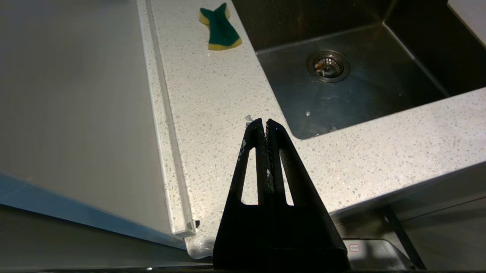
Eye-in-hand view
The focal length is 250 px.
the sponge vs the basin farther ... basin
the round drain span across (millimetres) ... 114
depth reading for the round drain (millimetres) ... 684
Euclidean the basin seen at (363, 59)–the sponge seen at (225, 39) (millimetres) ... 468
